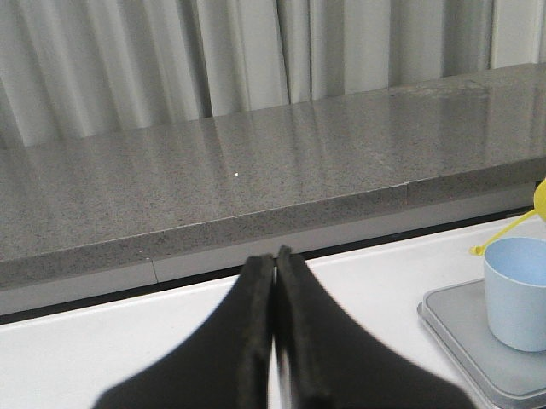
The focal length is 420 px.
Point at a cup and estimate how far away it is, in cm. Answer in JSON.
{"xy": [514, 262], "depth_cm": 40.6}
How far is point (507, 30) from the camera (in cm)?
119.0
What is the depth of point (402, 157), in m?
0.693
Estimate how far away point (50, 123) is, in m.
1.106
